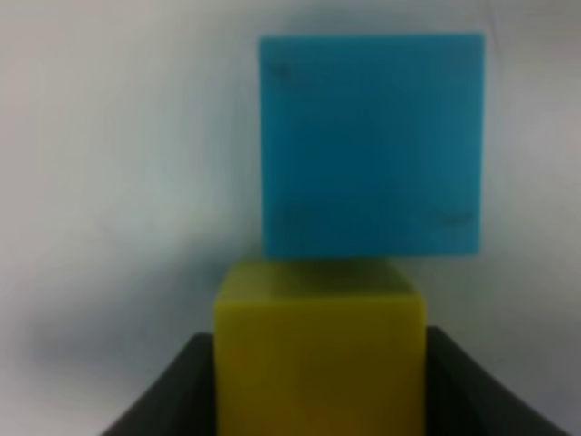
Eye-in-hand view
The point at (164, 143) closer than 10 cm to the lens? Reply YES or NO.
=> NO
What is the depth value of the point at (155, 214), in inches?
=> The point at (155, 214) sits about 5.7 in away.
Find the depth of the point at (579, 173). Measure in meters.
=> Approximately 0.143 m.
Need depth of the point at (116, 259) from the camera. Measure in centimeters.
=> Roughly 14.6 cm.
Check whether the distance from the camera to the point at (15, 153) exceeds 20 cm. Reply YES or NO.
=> NO
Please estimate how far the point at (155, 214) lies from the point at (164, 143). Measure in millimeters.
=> I get 19 mm.
